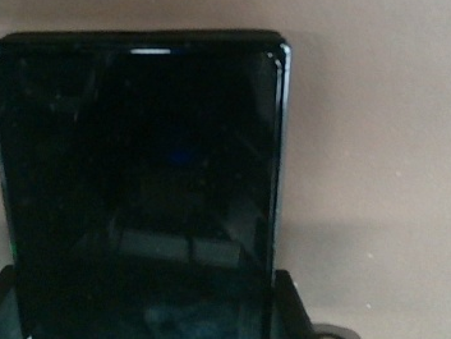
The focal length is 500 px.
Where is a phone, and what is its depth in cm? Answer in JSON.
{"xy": [138, 141], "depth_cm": 12.1}
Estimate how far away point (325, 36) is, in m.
0.123
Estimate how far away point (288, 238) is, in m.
0.148
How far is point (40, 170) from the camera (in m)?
0.125
